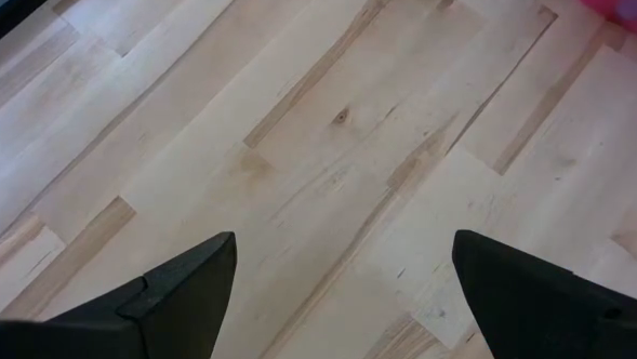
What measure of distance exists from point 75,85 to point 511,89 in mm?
367

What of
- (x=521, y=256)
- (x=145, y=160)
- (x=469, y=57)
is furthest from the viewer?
(x=469, y=57)

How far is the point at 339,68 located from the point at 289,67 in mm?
42

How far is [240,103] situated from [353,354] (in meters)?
0.211

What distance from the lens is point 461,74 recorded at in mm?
295

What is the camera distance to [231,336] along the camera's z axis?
24.7cm

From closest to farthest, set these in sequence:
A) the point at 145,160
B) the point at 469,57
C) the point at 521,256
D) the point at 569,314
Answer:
the point at 569,314 < the point at 521,256 < the point at 145,160 < the point at 469,57

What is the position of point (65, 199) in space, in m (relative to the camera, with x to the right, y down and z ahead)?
(-0.199, 0.016, 0.270)

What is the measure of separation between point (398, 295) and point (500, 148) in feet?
0.465

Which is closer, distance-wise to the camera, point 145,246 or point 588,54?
point 145,246

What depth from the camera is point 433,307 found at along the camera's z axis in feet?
0.825

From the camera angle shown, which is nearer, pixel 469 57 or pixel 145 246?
pixel 145 246

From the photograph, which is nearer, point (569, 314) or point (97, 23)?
point (569, 314)

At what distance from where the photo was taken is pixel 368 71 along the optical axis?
29.6 centimetres

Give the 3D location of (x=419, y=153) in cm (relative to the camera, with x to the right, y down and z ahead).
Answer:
(7.9, -2.1, 27.9)

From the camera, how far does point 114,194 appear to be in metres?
0.271

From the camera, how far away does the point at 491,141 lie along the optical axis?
11.09 inches

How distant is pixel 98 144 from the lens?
0.281 m

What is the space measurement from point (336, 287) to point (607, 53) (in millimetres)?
301

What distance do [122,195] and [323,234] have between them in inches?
6.31

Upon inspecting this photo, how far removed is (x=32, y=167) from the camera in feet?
0.906

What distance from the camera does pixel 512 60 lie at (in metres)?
0.299

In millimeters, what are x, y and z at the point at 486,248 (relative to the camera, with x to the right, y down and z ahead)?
(43, 18, 90)
